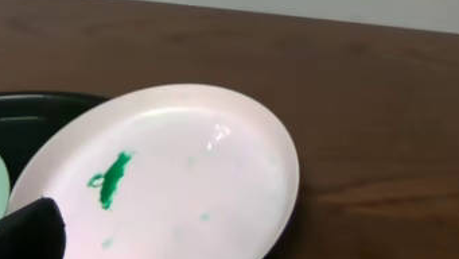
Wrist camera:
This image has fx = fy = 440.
Is the tool tip left of the white plate at (168, 238)?
nope
would 100 mm of forward travel leave the gripper short of the white plate at (168, 238)
yep
For the white plate at (168, 238), give the up-or-down offset from the gripper's boresight in the wrist image.
128 mm down
